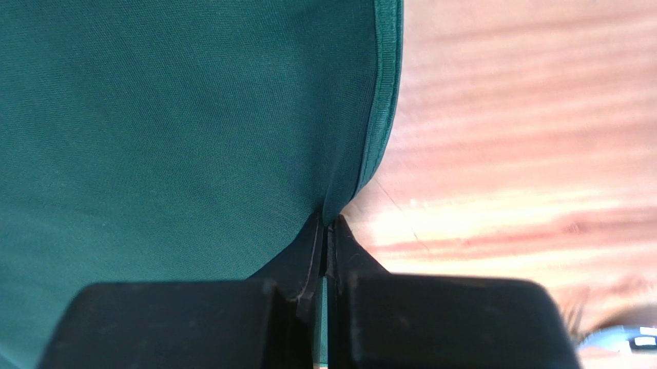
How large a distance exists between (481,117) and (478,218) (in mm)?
53

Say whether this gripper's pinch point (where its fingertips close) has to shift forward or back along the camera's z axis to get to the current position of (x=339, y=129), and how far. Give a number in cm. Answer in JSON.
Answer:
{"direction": "back", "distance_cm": 2.3}

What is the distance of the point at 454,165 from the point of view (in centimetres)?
14.1

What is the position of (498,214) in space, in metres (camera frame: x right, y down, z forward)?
(0.083, 0.015, 0.157)

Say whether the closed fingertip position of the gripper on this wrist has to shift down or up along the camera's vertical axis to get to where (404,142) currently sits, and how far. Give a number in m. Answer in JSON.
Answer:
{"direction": "up", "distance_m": 0.034}

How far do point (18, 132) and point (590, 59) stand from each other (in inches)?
8.36

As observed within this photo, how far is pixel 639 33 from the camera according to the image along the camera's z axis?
115 mm

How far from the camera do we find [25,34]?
0.344 ft

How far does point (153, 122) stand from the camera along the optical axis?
0.406 feet

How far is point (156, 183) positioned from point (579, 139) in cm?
17.8

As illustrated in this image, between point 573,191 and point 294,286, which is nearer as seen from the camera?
point 294,286

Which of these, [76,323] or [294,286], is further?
[294,286]

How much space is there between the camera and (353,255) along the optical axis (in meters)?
0.095

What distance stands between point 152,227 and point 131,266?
3.0 centimetres

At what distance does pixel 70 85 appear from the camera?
0.115 m

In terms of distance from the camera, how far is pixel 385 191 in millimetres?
146

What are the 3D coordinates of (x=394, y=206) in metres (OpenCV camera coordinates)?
(0.032, 0.010, 0.151)

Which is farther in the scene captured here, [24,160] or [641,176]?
[641,176]

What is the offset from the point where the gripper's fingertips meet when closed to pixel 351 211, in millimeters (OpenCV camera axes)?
(13, -4, 1)

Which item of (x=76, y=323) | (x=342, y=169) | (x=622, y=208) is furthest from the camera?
(x=622, y=208)

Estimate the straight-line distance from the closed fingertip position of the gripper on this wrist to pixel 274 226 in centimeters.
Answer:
2.3

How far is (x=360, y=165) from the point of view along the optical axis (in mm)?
135

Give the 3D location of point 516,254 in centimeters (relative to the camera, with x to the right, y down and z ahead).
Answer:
(10.1, 3.8, 17.4)

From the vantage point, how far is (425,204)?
0.151 metres

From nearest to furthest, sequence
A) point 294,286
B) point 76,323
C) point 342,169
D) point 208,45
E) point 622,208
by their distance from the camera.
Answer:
point 76,323 → point 294,286 → point 208,45 → point 342,169 → point 622,208

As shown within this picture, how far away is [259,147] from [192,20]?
0.049 meters
